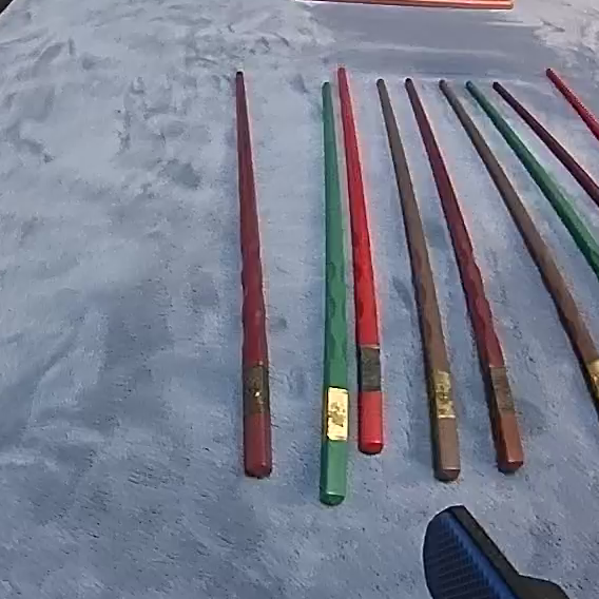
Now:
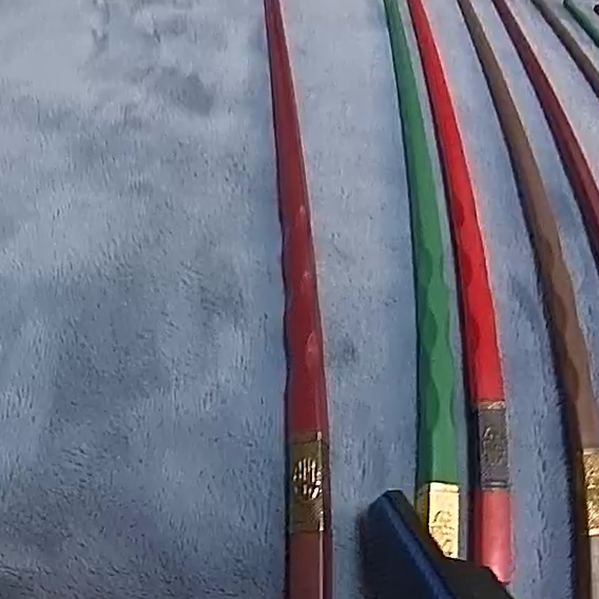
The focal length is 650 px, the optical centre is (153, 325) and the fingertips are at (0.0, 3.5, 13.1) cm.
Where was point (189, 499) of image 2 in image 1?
[186, 402]
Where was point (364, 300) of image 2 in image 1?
[293, 294]
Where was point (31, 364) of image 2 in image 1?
[92, 335]
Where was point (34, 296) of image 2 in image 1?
[91, 299]
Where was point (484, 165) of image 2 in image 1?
[380, 210]
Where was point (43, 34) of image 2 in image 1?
[85, 136]
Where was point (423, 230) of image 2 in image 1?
[333, 252]
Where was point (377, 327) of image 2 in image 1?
[300, 309]
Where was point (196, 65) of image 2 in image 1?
[189, 157]
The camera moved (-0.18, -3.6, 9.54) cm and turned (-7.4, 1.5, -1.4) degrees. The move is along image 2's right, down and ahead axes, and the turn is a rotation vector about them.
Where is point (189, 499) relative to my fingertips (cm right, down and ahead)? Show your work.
Match in image 1: (186, 402)
Lens distortion: small
Without the rotation = (186, 402) rotated by (7.4, -1.5, 1.4) degrees = (168, 318)
Parallax in y = 318 - 499 = -181 px
Pixels from centre = 318 - 325 = -7 px
Depth = (focal length × move down - pixels from centre × move ahead) / parallax = (650 × (-3.6) - (-7) × 9.54) / (-181) = (-2340 - (-66.78)) / (-181) = -2273.22 / (-181) = 12.6 cm
Right of the camera = (x - centre x) × depth / focal length = (189 - 153) × 12.6 / 650 = 0.7 cm
Down from the camera = (y - centre y) × depth / focal length = (499 - 325) × 12.6 / 650 = 3.4 cm
From the fingertips = (right, down, depth) - fingertips = (0.7, 3.4, 12.6) - (0.0, 3.5, 13.1) = (0.7, -0.1, -0.5) cm
Between the fingers? yes
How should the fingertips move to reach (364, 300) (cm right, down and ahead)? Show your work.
Match in image 1: (293, 294)
Lens distortion: small
Without the rotation = (293, 294) rotated by (7.4, -1.5, 1.4) degrees = (279, 213)
Parallax in y = 213 - 300 = -87 px
Pixels from centre = 213 - 325 = -112 px
Depth = (focal length × move down - pixels from centre × move ahead) / parallax = (650 × (-3.6) - (-112) × 9.54) / (-87) = (-2340 - (-1068.48)) / (-87) = -1271.52 / (-87) = 14.6 cm
Right of the camera ≈ 4.9 cm
Down from the camera ≈ -0.6 cm
From the fingertips = (right, down, depth) - fingertips = (4.9, -0.6, 14.6) - (0.0, 3.5, 13.1) = (4.9, -4.1, 1.5) cm
Between the fingers? no
